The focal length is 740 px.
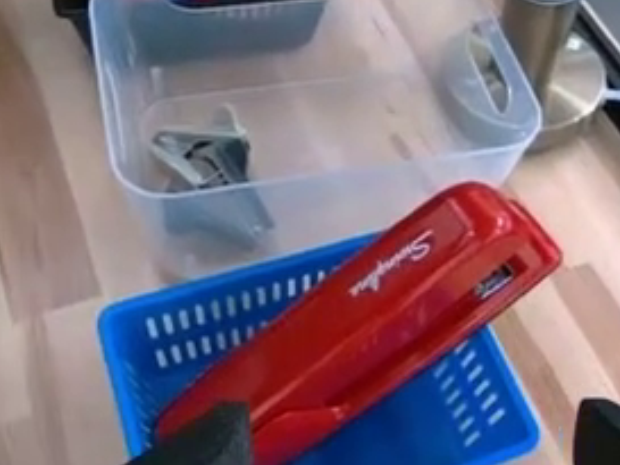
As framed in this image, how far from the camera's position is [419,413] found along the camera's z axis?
336 mm

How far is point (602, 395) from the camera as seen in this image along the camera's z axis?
1.168ft

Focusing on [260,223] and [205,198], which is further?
[260,223]

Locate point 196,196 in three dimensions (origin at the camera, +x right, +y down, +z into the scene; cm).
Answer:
(-4.6, -1.4, 30.7)

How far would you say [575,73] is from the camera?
44.0 centimetres

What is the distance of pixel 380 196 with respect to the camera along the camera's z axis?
0.35 metres

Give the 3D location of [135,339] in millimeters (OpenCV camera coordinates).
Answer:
(-74, 46, 315)

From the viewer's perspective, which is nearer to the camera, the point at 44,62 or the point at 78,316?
the point at 78,316

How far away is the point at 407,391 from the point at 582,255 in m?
0.14

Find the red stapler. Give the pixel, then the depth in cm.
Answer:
(375, 330), 25.6 cm

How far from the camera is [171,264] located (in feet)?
1.21

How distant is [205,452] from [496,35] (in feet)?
1.07

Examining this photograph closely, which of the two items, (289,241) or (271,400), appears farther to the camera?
(289,241)

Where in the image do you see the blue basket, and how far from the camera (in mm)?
(489, 427), 298 mm

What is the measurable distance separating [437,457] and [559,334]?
3.94 inches

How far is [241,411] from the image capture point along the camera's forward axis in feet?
0.34

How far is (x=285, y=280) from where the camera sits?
31.9cm

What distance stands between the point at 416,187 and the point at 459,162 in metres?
0.03

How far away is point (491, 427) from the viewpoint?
0.973 feet
